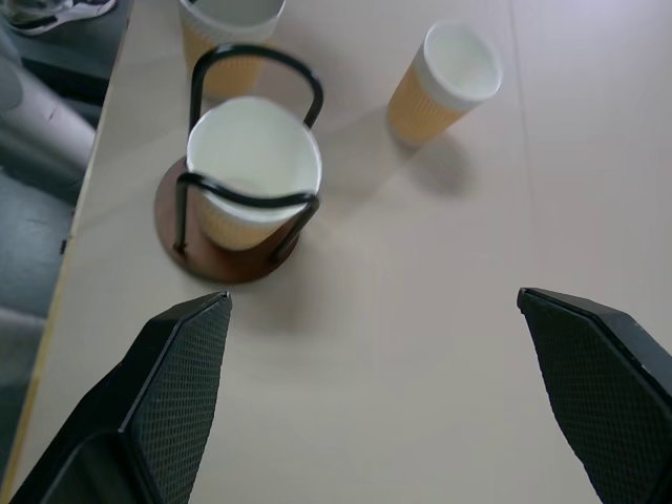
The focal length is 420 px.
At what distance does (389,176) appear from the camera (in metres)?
0.369

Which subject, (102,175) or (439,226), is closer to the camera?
(102,175)

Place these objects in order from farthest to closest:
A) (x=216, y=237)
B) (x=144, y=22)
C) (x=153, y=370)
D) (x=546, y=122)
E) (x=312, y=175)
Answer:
(x=546, y=122)
(x=144, y=22)
(x=216, y=237)
(x=312, y=175)
(x=153, y=370)

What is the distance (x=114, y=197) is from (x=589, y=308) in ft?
0.950

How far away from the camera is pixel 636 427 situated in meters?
0.064

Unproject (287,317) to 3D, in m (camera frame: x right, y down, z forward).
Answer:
(-0.032, 0.048, 0.304)

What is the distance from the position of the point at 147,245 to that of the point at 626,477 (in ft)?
0.927

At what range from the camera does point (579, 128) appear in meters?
0.480

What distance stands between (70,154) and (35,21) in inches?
29.28

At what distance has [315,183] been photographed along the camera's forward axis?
222 mm

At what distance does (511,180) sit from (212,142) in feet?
1.042

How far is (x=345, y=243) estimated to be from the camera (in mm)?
336

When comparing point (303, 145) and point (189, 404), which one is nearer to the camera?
point (189, 404)

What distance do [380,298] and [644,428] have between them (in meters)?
0.273

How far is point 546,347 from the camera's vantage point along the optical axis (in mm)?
92

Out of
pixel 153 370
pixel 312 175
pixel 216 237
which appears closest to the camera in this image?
pixel 153 370

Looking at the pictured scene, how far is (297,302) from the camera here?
0.309 metres

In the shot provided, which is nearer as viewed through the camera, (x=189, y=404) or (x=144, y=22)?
(x=189, y=404)

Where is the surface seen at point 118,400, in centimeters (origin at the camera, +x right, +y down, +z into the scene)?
(-3.2, 2.2, 6.1)

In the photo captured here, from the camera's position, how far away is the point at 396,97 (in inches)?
14.11

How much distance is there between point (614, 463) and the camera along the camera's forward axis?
0.225ft

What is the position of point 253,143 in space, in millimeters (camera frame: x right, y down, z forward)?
(-44, -62, 233)

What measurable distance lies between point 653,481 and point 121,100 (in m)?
0.349
